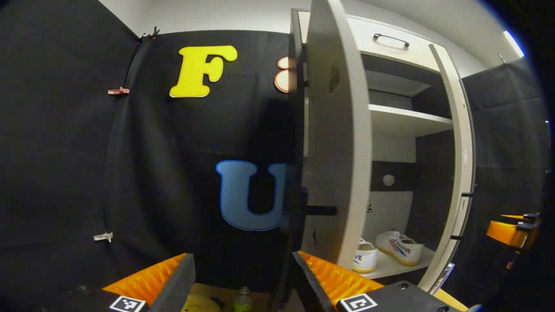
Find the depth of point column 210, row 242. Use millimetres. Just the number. 761
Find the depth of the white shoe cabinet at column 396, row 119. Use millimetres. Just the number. 500
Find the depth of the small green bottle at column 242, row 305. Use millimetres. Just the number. 465
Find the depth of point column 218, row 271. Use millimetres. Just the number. 753
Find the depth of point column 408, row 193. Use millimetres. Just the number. 684
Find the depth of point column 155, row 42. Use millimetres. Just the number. 799
